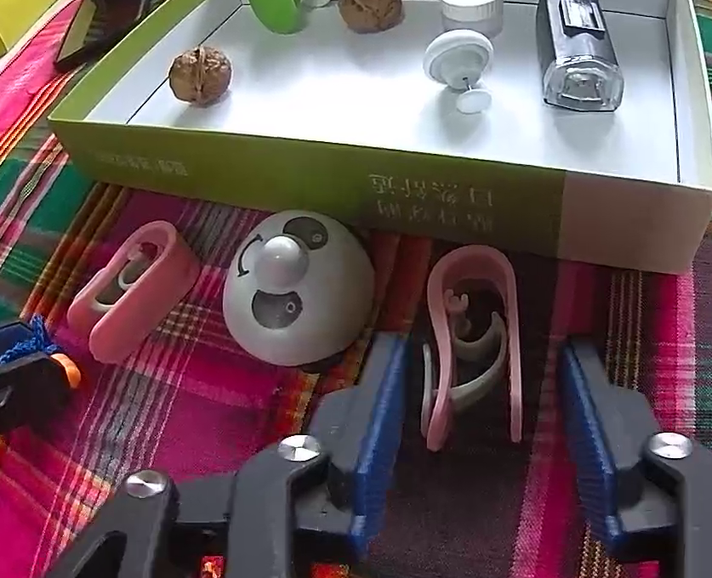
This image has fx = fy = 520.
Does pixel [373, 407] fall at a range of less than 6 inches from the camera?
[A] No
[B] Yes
[B]
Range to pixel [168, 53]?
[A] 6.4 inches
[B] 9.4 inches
[B]
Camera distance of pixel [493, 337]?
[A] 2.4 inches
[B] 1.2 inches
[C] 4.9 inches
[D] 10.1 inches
[C]
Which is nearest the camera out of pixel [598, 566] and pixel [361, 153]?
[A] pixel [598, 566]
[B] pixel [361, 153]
[A]
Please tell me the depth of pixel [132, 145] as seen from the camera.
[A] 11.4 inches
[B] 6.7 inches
[B]
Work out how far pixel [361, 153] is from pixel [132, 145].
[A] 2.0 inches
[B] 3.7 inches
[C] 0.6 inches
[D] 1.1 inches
[B]
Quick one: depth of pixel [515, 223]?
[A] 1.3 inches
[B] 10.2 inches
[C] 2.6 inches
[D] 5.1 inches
[D]
